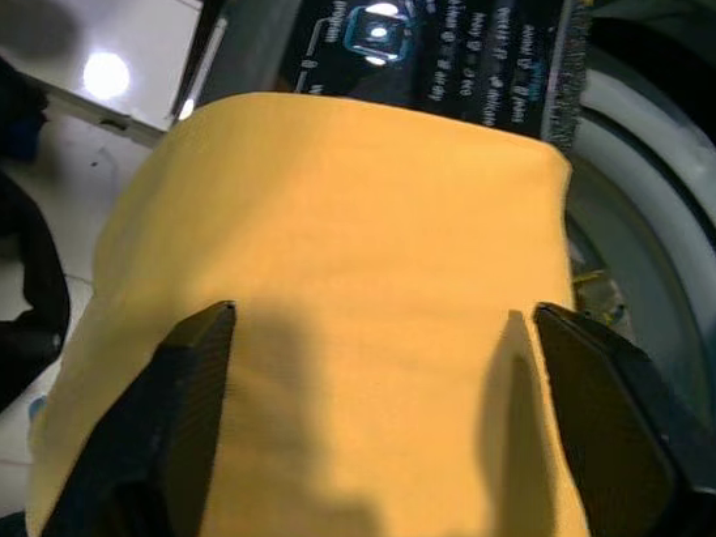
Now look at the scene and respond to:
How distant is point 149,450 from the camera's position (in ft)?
0.22

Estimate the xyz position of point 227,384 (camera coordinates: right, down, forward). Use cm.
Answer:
(-2.7, 2.4, 11.0)

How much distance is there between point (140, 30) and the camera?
0.65 meters

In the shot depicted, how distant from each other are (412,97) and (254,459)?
0.311 feet

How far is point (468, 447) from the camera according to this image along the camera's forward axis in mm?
110

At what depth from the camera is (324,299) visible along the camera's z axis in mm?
112

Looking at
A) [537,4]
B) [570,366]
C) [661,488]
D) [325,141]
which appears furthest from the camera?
[537,4]

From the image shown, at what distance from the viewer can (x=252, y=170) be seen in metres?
0.12

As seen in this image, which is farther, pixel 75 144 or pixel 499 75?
pixel 75 144

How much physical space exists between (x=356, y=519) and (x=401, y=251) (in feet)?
0.18

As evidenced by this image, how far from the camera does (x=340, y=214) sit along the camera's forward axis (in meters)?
0.12

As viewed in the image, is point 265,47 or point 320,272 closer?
point 320,272

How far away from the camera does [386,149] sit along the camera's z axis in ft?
0.41

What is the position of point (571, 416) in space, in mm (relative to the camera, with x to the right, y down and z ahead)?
(38, 27, 98)

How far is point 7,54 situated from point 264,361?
0.62 m

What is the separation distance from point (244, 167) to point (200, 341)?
2.04 inches

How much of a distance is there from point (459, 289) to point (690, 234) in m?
0.35

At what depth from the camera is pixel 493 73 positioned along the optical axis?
142mm

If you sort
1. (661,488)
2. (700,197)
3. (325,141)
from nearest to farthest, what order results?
(661,488) → (325,141) → (700,197)

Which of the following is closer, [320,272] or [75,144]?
[320,272]

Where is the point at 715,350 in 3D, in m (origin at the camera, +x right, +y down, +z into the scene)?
(0.265, 0.061, 0.405)

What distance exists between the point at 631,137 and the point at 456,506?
331 millimetres

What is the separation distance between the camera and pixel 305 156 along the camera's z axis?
4.81 inches
